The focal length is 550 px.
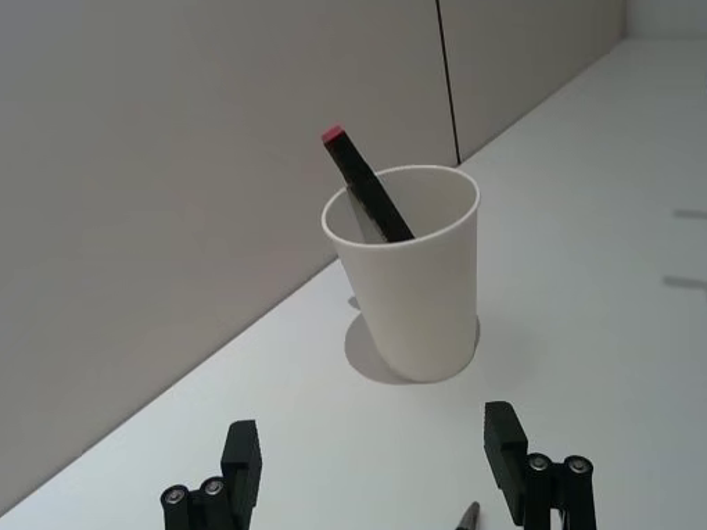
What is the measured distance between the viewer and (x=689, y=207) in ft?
1.419

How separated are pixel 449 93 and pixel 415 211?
0.803 ft

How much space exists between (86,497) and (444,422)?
0.212 metres

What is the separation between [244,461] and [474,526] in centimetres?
15.2

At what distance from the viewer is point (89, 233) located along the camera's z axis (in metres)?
0.321

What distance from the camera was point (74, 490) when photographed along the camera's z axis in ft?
1.067

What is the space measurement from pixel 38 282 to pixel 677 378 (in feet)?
1.202

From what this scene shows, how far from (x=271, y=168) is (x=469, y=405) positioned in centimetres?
21.8

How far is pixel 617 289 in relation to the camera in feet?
1.236

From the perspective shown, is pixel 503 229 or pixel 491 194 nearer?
pixel 503 229

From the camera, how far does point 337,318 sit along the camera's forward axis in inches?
16.59

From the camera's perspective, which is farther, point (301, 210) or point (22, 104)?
point (301, 210)

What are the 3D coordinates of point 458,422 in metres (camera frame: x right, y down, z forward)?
(0.060, 0.089, 0.314)

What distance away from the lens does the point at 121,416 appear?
36.5 cm

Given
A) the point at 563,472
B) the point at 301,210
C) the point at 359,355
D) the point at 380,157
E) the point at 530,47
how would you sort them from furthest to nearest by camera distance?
1. the point at 530,47
2. the point at 380,157
3. the point at 301,210
4. the point at 359,355
5. the point at 563,472

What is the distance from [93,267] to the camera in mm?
328

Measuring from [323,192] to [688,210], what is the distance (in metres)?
0.292

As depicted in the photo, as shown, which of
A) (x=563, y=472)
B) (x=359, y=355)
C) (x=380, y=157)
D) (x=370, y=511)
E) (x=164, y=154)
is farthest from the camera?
(x=380, y=157)

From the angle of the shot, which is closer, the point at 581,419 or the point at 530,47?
the point at 581,419

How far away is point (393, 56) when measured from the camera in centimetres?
46.9

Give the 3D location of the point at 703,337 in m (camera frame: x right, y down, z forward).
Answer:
(0.210, 0.044, 0.328)

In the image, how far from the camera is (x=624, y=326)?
1.145 ft

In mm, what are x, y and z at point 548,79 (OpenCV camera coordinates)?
(239, -228, 663)
